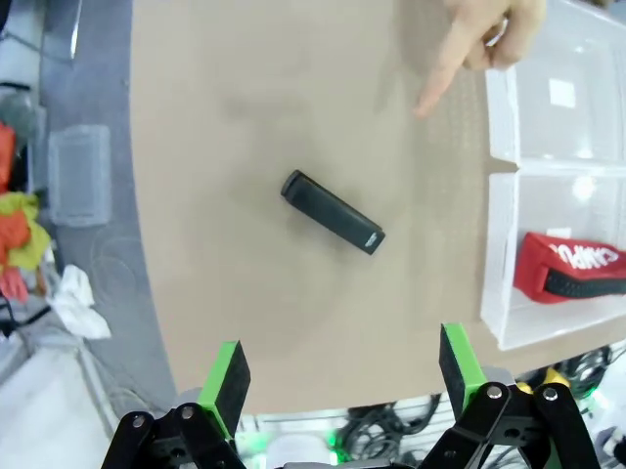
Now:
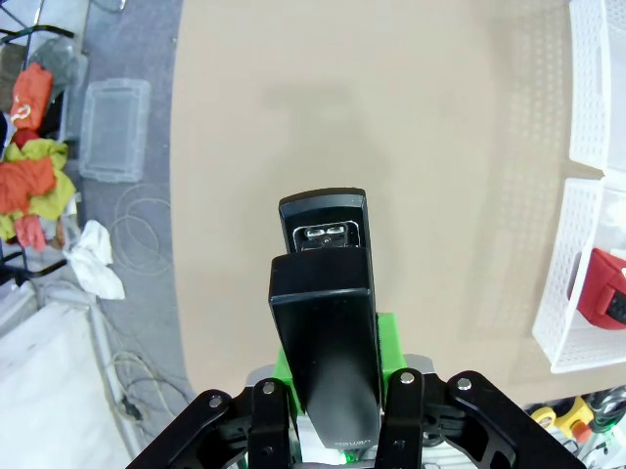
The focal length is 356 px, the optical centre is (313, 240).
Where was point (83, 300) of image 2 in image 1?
[71, 343]
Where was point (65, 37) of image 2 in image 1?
[22, 92]
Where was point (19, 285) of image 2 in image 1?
[7, 337]
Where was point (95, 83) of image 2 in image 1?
[56, 133]
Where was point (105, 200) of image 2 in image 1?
[79, 245]
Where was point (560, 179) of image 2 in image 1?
[484, 176]
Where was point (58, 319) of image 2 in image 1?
[49, 363]
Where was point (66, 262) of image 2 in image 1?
[49, 308]
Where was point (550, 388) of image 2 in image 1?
[512, 364]
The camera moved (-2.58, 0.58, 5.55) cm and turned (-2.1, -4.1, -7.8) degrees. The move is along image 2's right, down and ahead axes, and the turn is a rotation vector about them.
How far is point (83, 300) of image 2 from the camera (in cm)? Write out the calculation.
Same point in image 1: (71, 343)
Lens distortion: too large to triangulate
Depth by eye ≈ 141.1 cm
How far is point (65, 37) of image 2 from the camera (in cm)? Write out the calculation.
Same point in image 1: (22, 92)
Lens distortion: too large to triangulate
Depth by eye ≈ 100.5 cm
